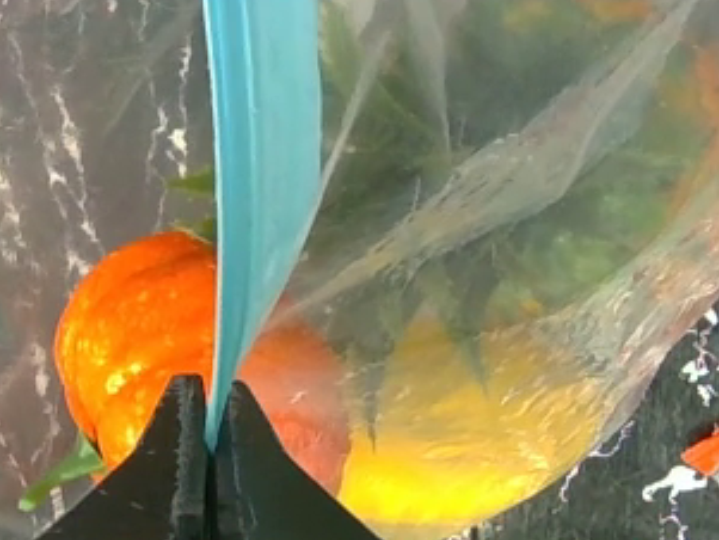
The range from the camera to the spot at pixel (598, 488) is 0.365 m.
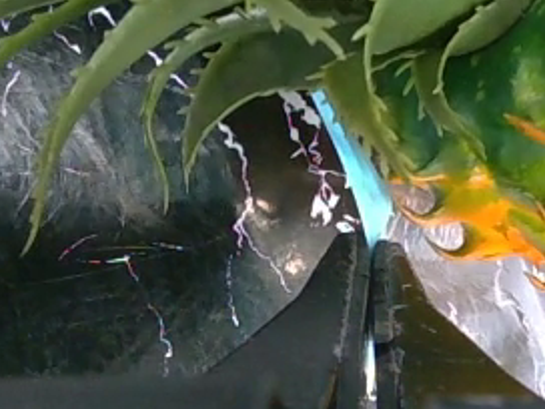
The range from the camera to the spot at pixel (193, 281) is 0.161 m.
